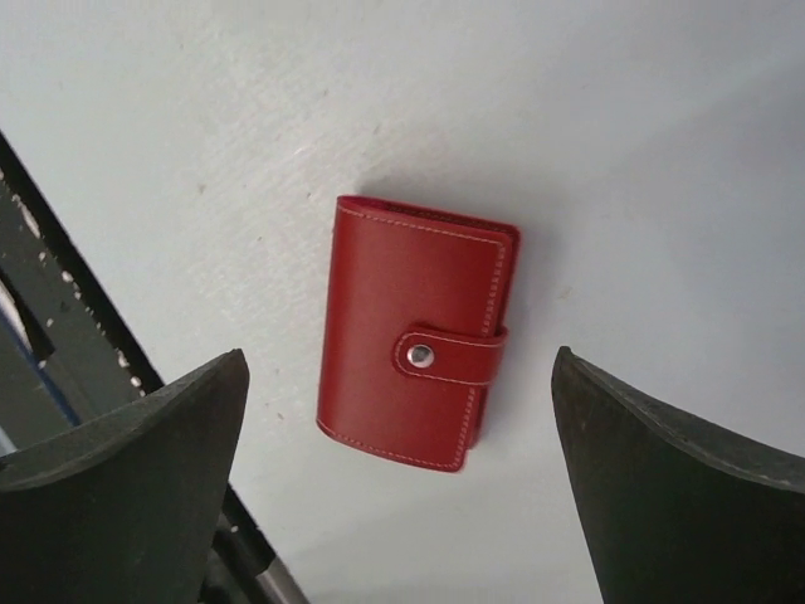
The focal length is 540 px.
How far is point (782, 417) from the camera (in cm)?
20.6
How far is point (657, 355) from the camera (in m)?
0.21
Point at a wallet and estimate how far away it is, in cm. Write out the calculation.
Position in the image: (423, 261)
Opposite edges: (326, 323), (503, 347)
Size in the image = sqrt((503 - 326)^2 + (347 - 323)^2) = 179 px
True size ≈ 7.3 cm
Depth = focal length * true size / size in the image = 540 * 7.3 / 179 = 22.0 cm
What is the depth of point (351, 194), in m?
0.23
